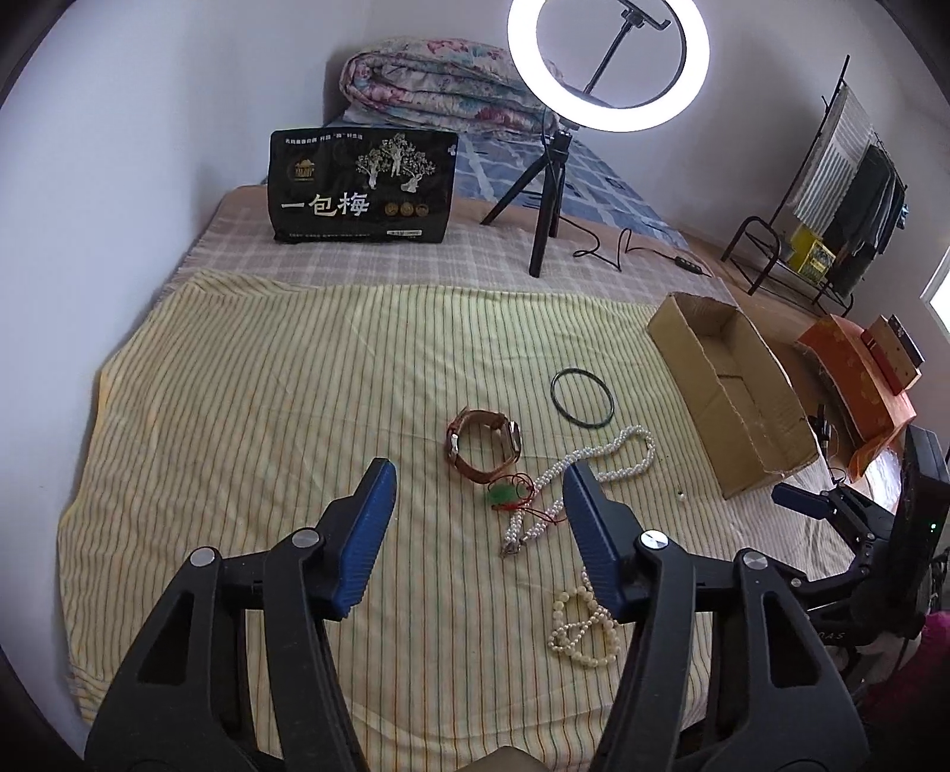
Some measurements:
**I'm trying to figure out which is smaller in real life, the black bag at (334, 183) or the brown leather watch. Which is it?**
the brown leather watch

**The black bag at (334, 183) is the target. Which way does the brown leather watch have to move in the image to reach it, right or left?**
left

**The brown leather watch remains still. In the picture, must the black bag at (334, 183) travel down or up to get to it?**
down

